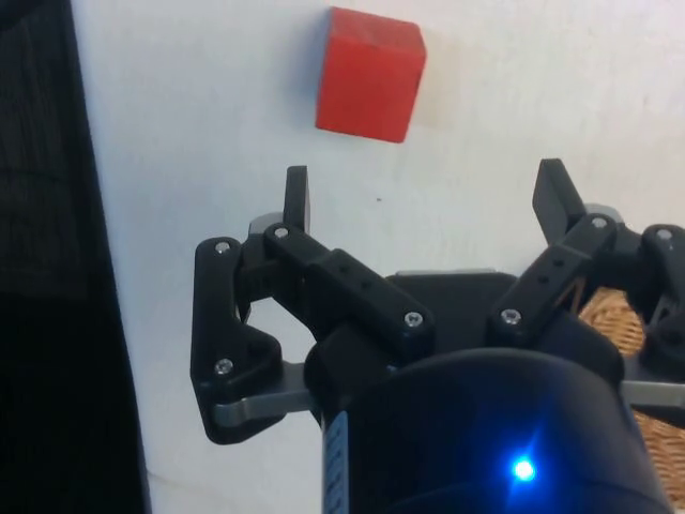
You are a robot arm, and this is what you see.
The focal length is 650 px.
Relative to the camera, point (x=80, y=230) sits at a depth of 138.8 centimetres.
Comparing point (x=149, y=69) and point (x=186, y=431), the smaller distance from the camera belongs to point (x=149, y=69).
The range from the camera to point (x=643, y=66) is 37.6 centimetres.
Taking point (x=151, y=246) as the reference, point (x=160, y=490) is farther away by 16.5 centimetres.
